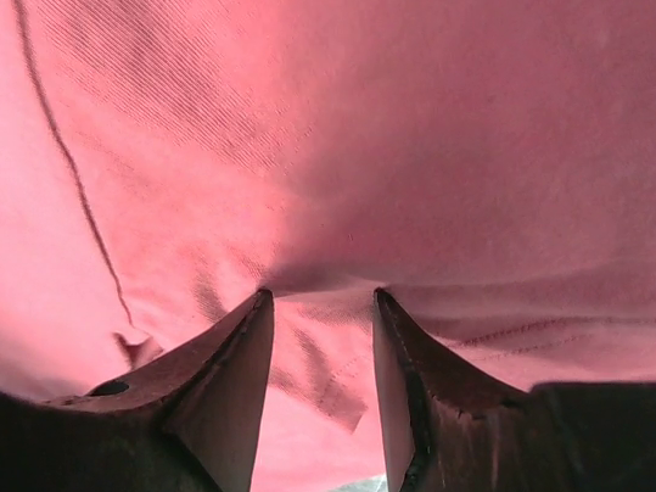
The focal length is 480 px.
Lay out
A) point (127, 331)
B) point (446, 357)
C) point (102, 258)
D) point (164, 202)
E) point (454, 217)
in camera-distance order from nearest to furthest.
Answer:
point (446, 357)
point (454, 217)
point (164, 202)
point (102, 258)
point (127, 331)

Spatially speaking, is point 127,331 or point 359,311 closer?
point 359,311

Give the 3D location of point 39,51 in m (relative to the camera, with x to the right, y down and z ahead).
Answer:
(-0.066, -0.045, 0.110)

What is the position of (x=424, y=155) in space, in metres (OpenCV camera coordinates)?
(0.022, -0.021, 0.108)

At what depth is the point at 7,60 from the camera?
0.113 meters

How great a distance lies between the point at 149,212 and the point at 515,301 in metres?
0.109

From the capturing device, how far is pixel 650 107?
0.089 metres

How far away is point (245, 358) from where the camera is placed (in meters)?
0.108

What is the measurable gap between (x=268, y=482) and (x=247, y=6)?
242 mm

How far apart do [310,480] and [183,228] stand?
17.3 centimetres

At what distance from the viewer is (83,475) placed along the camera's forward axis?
0.048 m

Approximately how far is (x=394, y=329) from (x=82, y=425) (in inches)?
2.89

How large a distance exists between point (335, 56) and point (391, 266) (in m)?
0.058

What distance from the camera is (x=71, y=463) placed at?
46 millimetres

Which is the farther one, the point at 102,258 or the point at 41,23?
the point at 102,258

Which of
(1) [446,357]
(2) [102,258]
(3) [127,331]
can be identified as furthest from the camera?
(3) [127,331]

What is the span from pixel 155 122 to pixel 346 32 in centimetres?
5.3

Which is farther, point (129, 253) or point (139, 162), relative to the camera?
point (129, 253)

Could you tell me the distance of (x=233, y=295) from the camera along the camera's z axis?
157 millimetres

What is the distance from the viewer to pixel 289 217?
0.129 meters

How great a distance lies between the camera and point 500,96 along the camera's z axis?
9.4 cm

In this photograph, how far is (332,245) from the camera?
0.131 meters

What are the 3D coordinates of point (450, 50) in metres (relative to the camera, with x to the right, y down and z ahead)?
(0.024, -0.037, 0.090)
